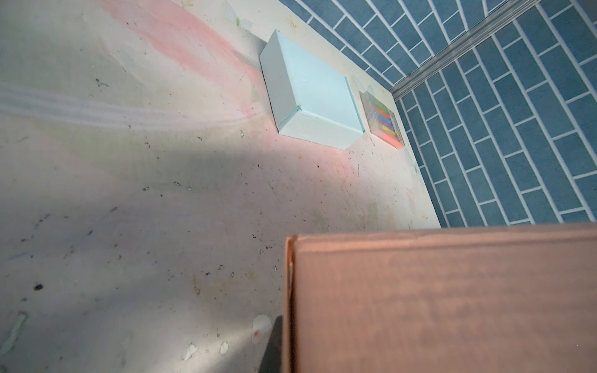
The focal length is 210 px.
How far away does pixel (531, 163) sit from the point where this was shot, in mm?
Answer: 519
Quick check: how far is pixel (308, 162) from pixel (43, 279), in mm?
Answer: 251
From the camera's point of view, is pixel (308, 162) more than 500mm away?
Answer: no
